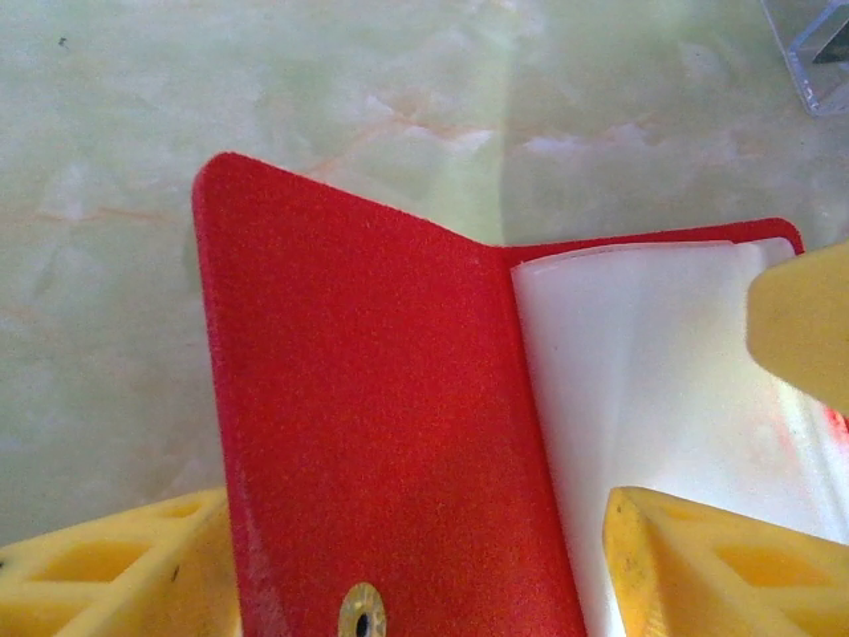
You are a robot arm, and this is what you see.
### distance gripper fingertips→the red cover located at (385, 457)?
2.8 centimeters.

